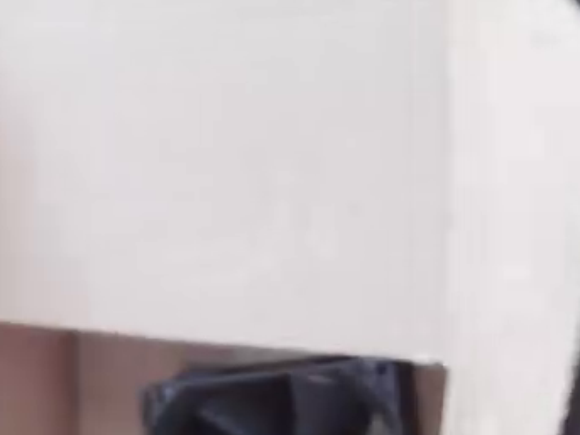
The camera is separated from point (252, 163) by 22.2cm.
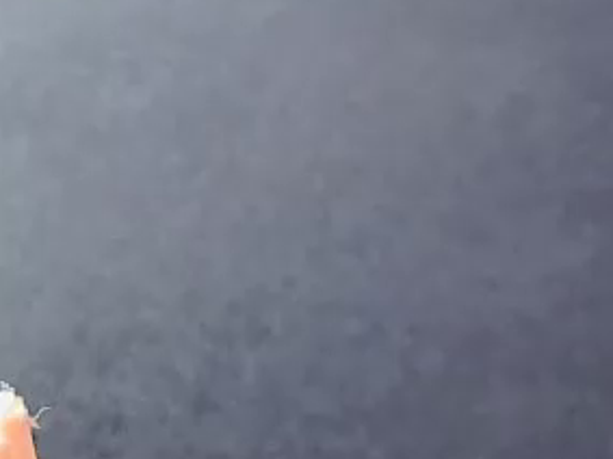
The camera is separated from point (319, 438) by 41.4cm.
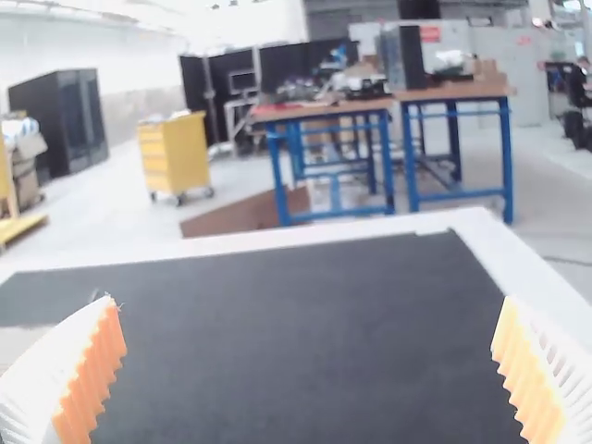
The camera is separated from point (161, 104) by 902.1cm.
